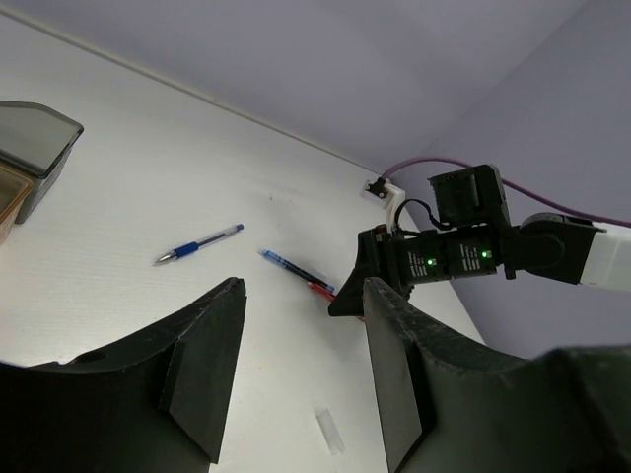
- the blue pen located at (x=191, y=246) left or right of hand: Left.
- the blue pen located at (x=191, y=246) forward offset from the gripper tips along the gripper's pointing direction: 17 centimetres.
